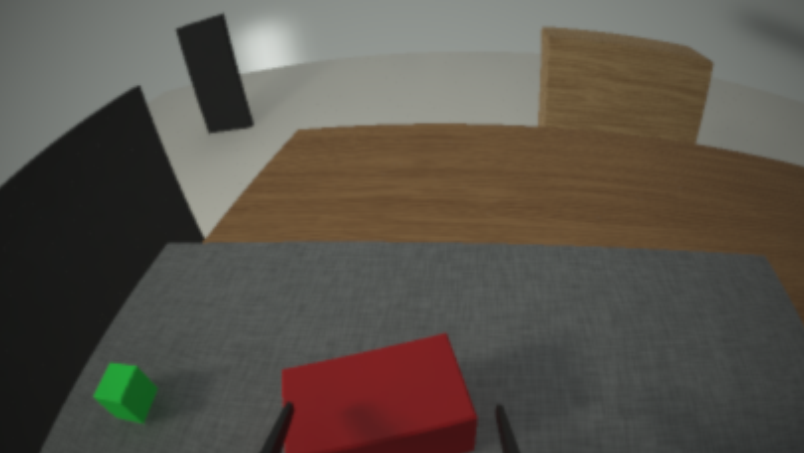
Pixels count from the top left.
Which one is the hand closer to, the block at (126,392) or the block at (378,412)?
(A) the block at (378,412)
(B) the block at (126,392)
A

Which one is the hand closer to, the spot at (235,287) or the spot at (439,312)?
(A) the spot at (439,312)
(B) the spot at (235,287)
A

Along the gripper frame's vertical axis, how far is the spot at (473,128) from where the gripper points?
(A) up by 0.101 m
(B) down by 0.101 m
A

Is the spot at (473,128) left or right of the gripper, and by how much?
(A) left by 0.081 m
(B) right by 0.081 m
B

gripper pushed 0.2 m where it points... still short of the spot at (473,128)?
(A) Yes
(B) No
A

